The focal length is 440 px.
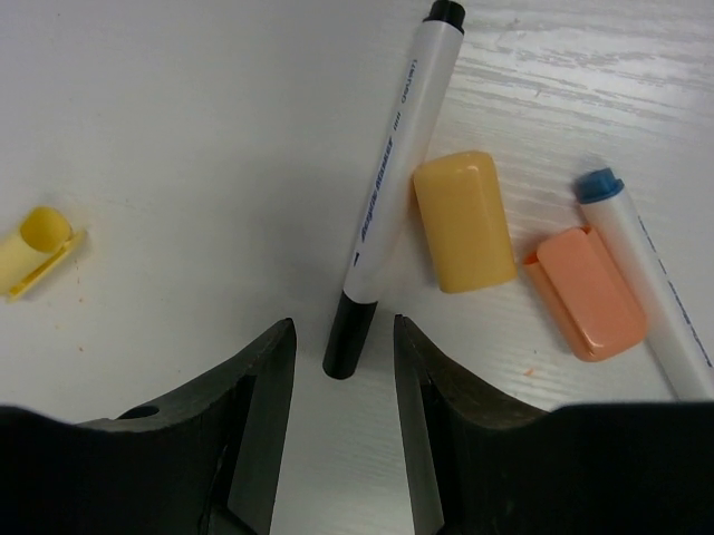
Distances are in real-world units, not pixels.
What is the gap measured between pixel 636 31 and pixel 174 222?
0.16m

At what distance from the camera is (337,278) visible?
0.15 m

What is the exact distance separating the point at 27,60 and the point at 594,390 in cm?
22.6

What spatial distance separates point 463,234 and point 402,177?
28mm

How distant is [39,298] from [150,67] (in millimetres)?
100

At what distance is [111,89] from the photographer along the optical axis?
14.8cm

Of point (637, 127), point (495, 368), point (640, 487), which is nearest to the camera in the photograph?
point (640, 487)

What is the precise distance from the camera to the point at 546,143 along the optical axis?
13.5cm

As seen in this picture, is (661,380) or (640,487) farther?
(661,380)

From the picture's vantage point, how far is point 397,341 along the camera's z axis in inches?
5.35

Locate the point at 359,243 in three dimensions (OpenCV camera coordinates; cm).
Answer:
(0.0, -0.9, 14.9)

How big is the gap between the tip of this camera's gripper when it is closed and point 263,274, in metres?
0.04

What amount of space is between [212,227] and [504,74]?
10.8cm

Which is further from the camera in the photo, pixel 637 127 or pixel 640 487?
pixel 637 127

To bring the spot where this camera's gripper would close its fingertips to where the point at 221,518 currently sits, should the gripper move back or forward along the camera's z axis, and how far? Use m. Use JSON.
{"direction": "back", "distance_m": 0.078}

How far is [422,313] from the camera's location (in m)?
0.15

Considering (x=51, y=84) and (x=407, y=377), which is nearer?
(x=407, y=377)

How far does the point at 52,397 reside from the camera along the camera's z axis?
183mm

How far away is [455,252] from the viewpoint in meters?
0.13

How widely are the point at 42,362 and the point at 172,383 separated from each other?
0.06 meters

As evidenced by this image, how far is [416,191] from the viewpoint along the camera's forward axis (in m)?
0.14

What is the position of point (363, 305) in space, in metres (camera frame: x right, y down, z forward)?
(0.001, 0.012, 0.152)

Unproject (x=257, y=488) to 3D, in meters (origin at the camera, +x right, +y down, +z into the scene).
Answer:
(-0.021, 0.046, 0.092)

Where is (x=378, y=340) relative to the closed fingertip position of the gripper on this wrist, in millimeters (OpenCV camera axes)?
(12, 6, 9)

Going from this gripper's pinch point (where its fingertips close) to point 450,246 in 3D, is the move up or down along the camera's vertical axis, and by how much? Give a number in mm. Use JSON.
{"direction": "up", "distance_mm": 26}

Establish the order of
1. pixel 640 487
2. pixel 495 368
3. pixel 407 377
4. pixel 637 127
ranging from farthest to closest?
pixel 495 368
pixel 637 127
pixel 407 377
pixel 640 487

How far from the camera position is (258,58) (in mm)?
140
